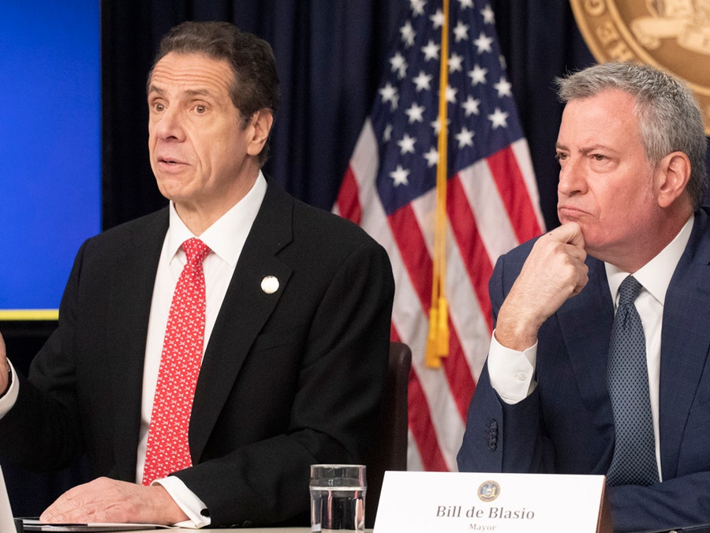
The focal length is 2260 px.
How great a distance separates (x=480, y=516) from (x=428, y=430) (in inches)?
203

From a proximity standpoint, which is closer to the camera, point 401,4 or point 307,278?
point 307,278

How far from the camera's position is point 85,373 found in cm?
535

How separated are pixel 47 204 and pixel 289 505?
4.37 m

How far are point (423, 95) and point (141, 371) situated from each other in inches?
136

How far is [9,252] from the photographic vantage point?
8.68 metres

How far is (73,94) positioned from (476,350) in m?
1.92

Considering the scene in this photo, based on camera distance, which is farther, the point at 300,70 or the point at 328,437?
the point at 300,70

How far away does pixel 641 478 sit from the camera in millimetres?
4533

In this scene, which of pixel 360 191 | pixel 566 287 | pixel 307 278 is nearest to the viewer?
pixel 566 287

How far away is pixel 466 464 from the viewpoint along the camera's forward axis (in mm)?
4578

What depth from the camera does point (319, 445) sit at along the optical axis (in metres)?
4.75

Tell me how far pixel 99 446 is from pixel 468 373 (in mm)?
3051

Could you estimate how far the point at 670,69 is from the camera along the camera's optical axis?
25.9ft

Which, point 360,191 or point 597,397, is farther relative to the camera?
point 360,191

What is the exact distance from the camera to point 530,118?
8.42 metres

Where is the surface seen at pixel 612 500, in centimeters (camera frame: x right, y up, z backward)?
(48, -44, -424)

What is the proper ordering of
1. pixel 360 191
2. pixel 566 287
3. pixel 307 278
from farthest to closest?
pixel 360 191
pixel 307 278
pixel 566 287

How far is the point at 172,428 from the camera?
500cm

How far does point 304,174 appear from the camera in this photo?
28.8ft

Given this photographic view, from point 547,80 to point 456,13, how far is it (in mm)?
438

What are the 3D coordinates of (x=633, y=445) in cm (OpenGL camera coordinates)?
(56, -36, -455)

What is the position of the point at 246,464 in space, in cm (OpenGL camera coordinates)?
(-22, -40, -454)
